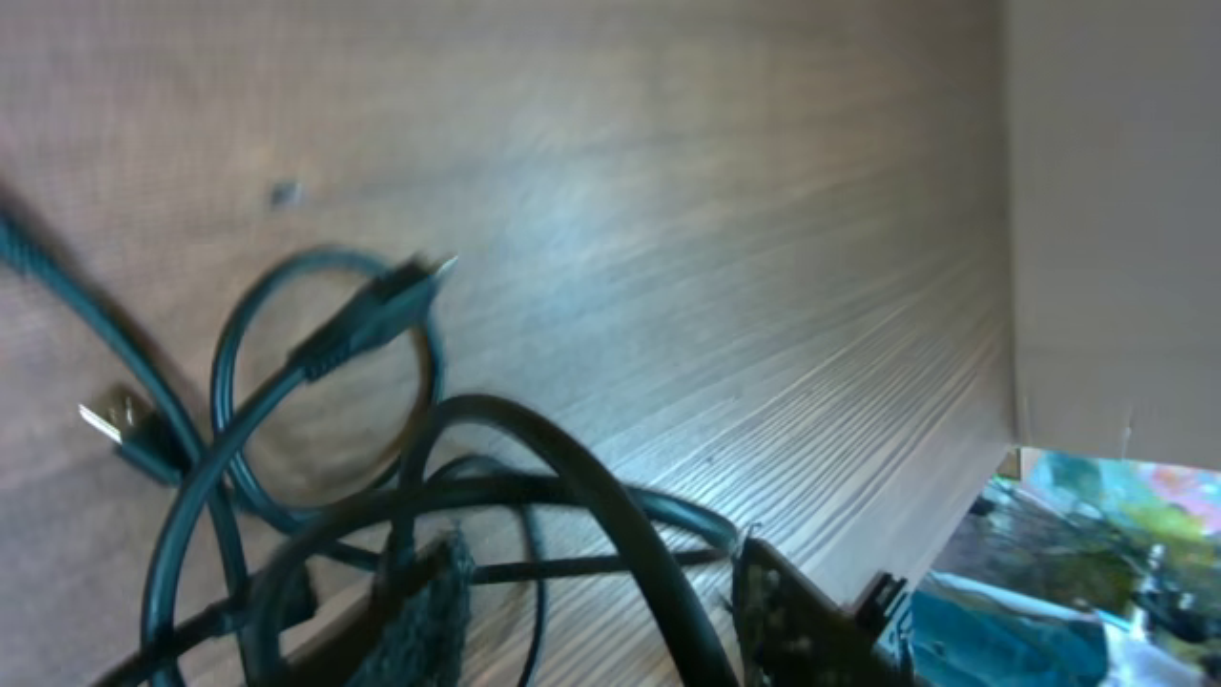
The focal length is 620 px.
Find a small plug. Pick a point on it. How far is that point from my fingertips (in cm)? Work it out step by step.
Where the fingertips would meet: pixel (605, 564), depth ≈ 9.5 cm
Small plug: pixel (121, 413), depth ≈ 17.6 cm
Forward = object depth - fingertip depth = 17.6 - 9.5 = 8.1 cm
Right of the fingertips ≈ -14.1 cm
Down from the fingertips ≈ -1.4 cm
Total distance = √(forward² + right² + down²) = √(8.1² + (-14.1)² + (-1.4)²) = 16.3 cm
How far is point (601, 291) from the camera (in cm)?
29.7
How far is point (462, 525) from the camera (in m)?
0.25
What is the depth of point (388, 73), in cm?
22.2
